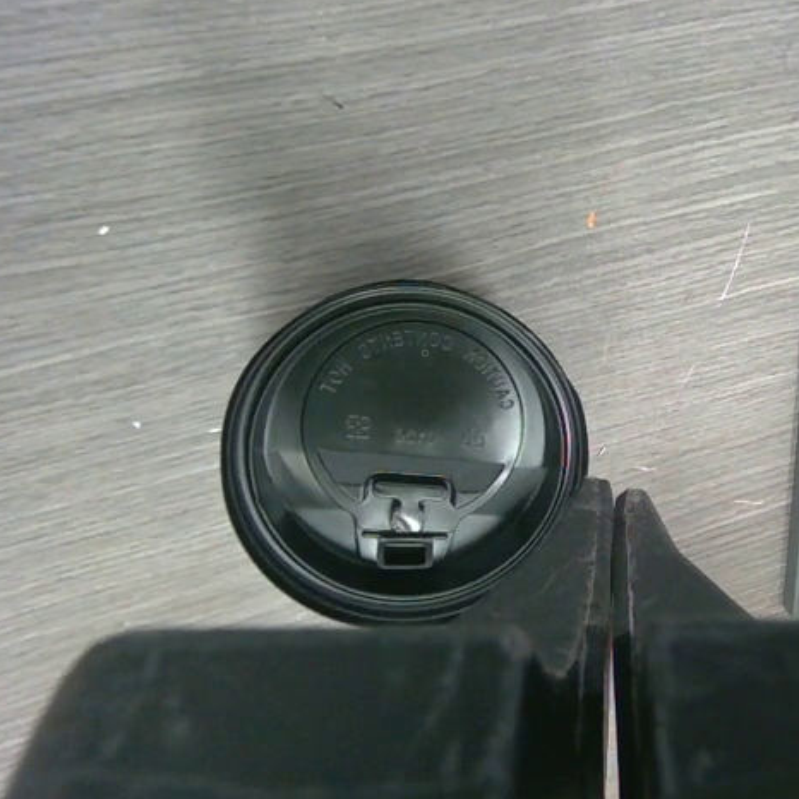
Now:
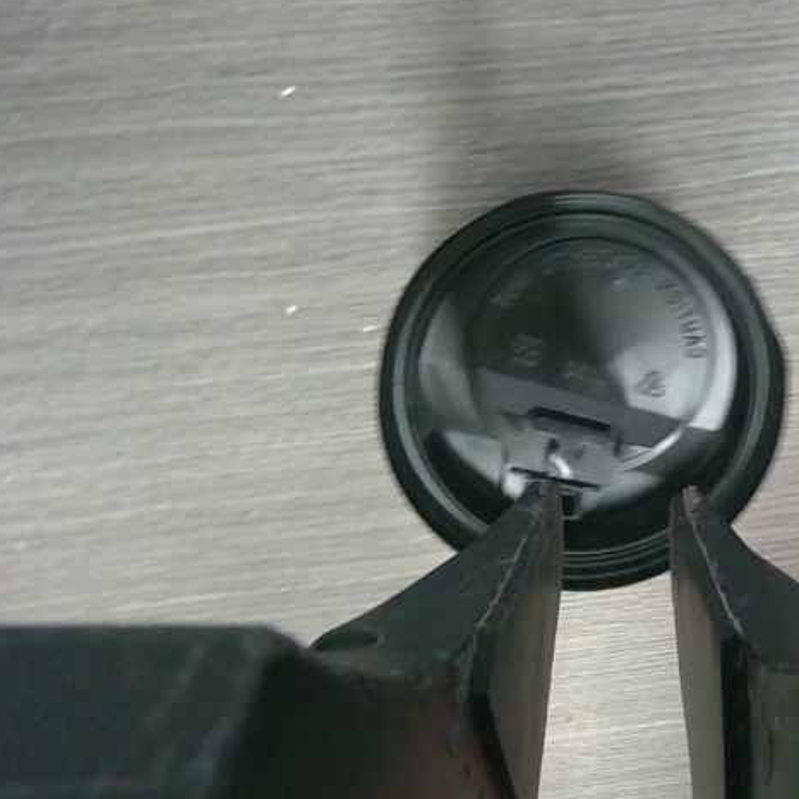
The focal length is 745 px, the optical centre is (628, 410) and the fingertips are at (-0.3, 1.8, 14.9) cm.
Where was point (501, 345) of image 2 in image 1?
[334, 426]
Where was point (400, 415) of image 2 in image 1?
[250, 503]
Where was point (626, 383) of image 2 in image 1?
[452, 440]
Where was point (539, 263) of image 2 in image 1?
[356, 350]
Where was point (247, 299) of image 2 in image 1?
[91, 422]
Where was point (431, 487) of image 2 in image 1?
[292, 564]
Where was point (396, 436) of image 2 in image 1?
[249, 523]
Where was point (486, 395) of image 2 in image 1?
[326, 471]
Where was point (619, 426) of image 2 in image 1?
[452, 477]
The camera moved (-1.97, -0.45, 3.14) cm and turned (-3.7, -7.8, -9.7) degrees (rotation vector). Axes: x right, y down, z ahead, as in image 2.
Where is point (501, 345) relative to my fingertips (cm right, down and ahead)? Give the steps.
In image 1: (334, 426)
Lens distortion: small
Without the rotation = (334, 426) rotated by (3.7, 7.8, 9.7) degrees = (450, 339)
Shift in x = 450 − 501 = -51 px
Pixels from centre = 450 − 628 = -178 px
Depth = (focal length × move right − pixels from centre × move ahead) / shift = (745 × (-1.97) − (-178) × 3.14) / (-51) = (-1467.65 − (-558.92)) / (-51) = -908.73 / (-51) = 17.8 cm
Right of the camera = (x − centre x) × depth / focal length = (501 − 628) × 17.8 / 745 = -3.0 cm
Down from the camera = (y − centre y) × depth / focal length = (345 − 410) × 17.8 / 745 = -1.6 cm
Offset = (right, down, depth) − fingertips = (-3.0, -1.6, 17.8) − (-0.3, 1.8, 14.9) = (-2.7, -3.4, 2.9) cm
Between the fingers? no
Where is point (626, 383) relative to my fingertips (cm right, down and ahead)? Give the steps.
In image 1: (452, 440)
Lens distortion: small
Without the rotation = (452, 440) rotated by (3.7, 7.8, 9.7) degrees = (557, 371)
Shift in x = 557 − 626 = -69 px
Pixels from centre = 557 − 628 = -71 px
Depth = (focal length × move right − pixels from centre × move ahead) / shift = (745 × (-1.97) − (-71) × 3.14) / (-69) = (-1467.65 − (-222.94)) / (-69) = -1244.71 / (-69) = 18.0 cm
Right of the camera = (x − centre x) × depth / focal length = (626 − 628) × 18.0 / 745 = 0.0 cm
Down from the camera = (y − centre y) × depth / focal length = (383 − 410) × 18.0 / 745 = -0.7 cm
Offset = (right, down, depth) − fingertips = (0.0, -0.7, 18.0) − (-0.3, 1.8, 14.9) = (0.3, -2.5, 3.1) cm
Between the fingers? no
